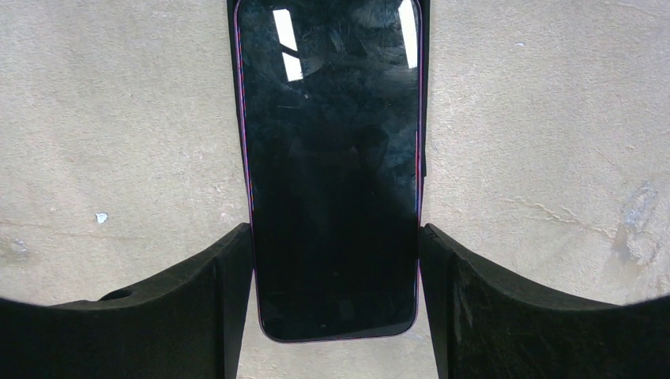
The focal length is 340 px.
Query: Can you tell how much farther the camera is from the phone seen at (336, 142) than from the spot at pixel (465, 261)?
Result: 3.9 cm.
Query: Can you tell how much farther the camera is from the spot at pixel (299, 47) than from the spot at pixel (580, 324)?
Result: 8.0 cm.
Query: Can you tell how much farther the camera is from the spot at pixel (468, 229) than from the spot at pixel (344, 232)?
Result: 2.5 cm.
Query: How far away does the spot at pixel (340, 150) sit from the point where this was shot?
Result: 13.8 cm.
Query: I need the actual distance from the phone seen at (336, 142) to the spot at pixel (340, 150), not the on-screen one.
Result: 0.4 cm.
